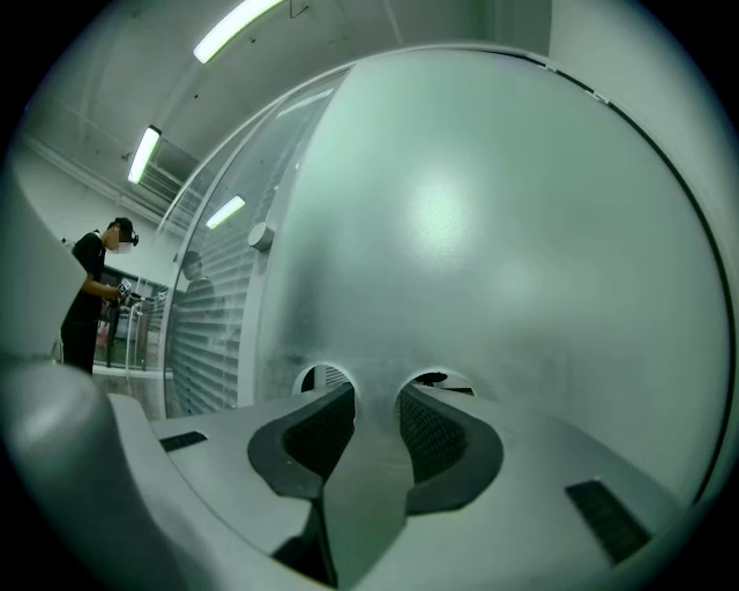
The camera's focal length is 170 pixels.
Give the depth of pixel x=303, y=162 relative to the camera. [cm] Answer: ~18.6 cm
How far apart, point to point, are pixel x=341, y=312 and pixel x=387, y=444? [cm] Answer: ~10.6 cm
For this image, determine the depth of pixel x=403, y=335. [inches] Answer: ~4.7 in
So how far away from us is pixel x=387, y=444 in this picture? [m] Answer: ~0.105 m
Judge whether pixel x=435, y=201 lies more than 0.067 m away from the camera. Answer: yes
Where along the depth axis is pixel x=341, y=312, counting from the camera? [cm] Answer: ~13.1 cm
